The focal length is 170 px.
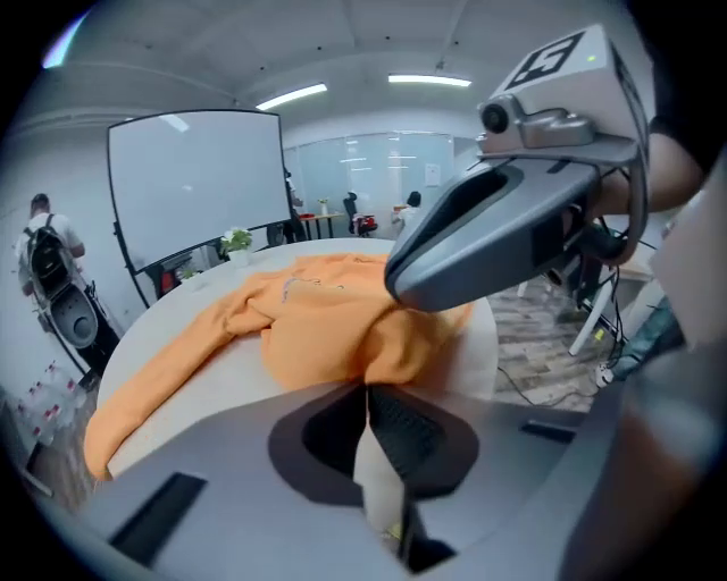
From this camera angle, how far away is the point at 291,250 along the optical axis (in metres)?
0.727

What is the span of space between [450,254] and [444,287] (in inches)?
0.53

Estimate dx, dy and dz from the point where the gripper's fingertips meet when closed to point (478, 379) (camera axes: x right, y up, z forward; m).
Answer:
(0.118, -0.041, 0.046)

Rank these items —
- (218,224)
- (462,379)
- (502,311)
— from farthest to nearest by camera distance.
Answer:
(502,311) → (218,224) → (462,379)

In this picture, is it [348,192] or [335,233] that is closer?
[348,192]

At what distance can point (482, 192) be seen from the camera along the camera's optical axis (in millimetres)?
83

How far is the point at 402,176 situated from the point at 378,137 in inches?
37.39

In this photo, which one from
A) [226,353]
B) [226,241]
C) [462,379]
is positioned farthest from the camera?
[226,241]

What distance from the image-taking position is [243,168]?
2.868 feet

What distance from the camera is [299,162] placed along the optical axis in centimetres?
310.2

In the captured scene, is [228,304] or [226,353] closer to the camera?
[226,353]

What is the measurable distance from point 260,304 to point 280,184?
1.329m

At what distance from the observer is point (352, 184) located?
3.264 metres

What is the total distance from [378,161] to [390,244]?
342.3 centimetres

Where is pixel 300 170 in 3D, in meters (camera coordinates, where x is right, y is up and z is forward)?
(-1.401, 2.724, 3.184)

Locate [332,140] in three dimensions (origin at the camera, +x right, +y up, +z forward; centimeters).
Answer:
(-66.0, 321.4, 283.8)

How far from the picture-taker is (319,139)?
2.839 metres

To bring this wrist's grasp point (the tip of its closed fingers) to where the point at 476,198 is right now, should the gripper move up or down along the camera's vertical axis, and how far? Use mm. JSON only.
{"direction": "up", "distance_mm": 112}

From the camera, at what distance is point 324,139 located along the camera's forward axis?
283.6cm

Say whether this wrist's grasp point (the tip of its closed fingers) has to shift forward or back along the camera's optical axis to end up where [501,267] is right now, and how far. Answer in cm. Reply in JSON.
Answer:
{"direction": "back", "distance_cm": 5.5}

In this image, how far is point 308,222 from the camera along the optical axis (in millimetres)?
2845

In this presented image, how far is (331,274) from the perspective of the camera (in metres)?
0.379

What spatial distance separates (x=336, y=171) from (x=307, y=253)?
3.512 m

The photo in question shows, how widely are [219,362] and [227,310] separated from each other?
0.355 ft

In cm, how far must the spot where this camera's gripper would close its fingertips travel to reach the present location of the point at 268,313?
20.1

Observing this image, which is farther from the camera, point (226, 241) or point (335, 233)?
point (335, 233)

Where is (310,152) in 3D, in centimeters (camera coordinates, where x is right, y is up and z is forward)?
(-114.5, 304.7, 298.9)
